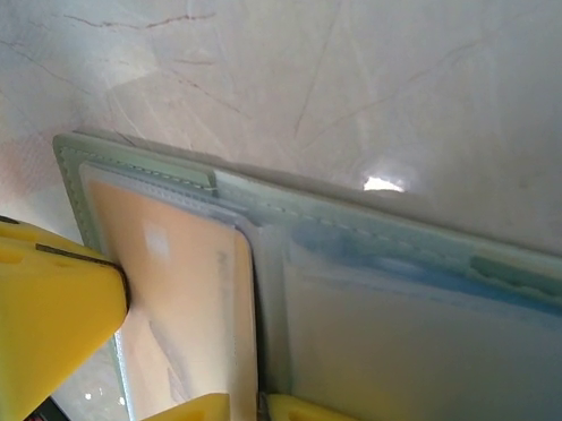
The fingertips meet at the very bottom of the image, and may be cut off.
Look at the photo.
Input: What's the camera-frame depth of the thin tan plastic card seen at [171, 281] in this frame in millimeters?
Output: 97 mm
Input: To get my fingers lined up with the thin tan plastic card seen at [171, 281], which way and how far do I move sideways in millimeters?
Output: left by 16 mm
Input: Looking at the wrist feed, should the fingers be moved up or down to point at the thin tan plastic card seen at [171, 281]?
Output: up
